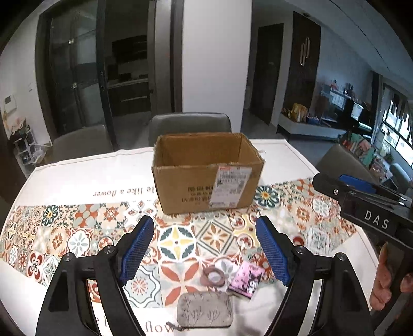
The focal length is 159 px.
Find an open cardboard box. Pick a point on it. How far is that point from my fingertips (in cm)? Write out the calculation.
Where the fingertips would meet: pixel (204, 217), depth ≈ 13.1 cm
Open cardboard box: pixel (207, 178), depth ≈ 32.0 cm
Ahead = object depth − fingertip depth = 32.0 − 13.1 = 18.9 cm
Right of the fingertips ≈ 0.5 cm
Down from the fingertips ≈ -2.9 cm
Distance = √(ahead² + right² + down²) = √(18.9² + 0.5² + (-2.9)²) = 19.1 cm
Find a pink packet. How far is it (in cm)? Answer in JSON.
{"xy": [248, 282], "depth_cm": 23.9}
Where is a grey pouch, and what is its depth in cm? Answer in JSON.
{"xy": [205, 309], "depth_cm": 20.7}
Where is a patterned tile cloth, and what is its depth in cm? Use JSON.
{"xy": [78, 232], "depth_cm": 30.9}
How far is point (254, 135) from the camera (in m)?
2.390
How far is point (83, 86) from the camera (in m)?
1.004
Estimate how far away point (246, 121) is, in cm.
280.6
